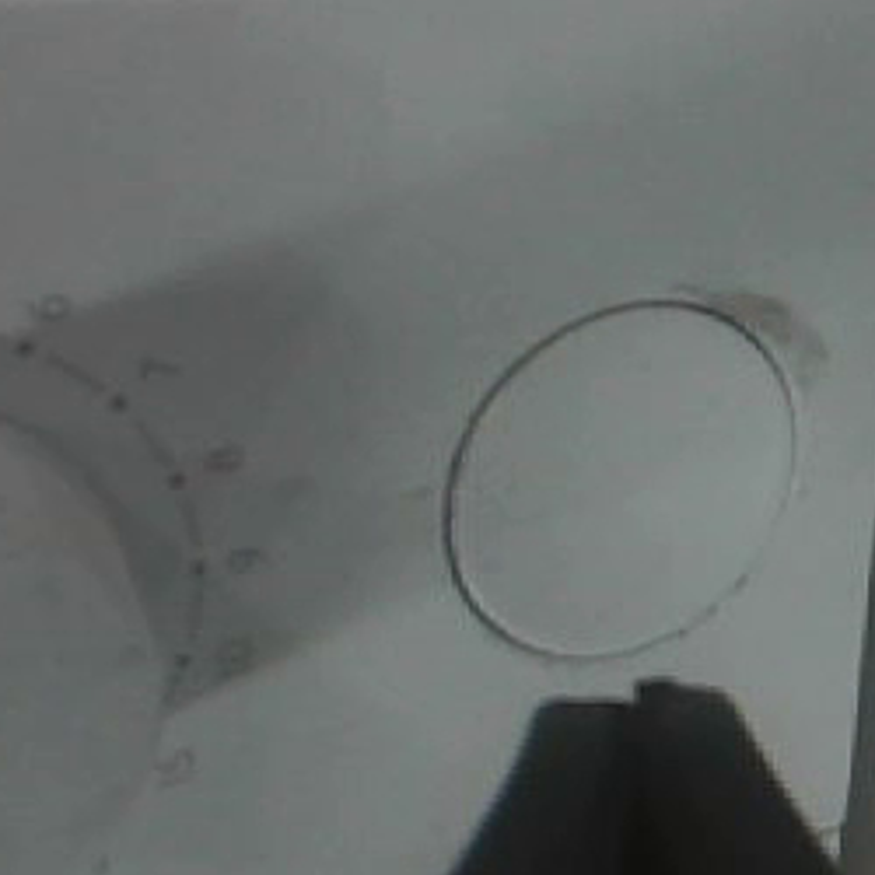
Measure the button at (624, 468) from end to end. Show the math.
Real span ~ 3.7 cm
Edges: (536, 655), (704, 301)
Span in the image = sqrt((704 - 536)**2 + (655 - 301)**2) = 392 px
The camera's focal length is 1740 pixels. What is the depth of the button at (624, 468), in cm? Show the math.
Distance = focal length * real span / span in the image = 1740 * 3.7 / 392 = 16.4 cm
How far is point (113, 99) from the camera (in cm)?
13.0
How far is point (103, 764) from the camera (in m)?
0.129
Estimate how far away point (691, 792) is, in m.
0.099
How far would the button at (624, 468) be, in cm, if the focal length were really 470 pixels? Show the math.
Distance = focal length * real span / span in the image = 470 * 3.7 / 392 = 4.4 cm
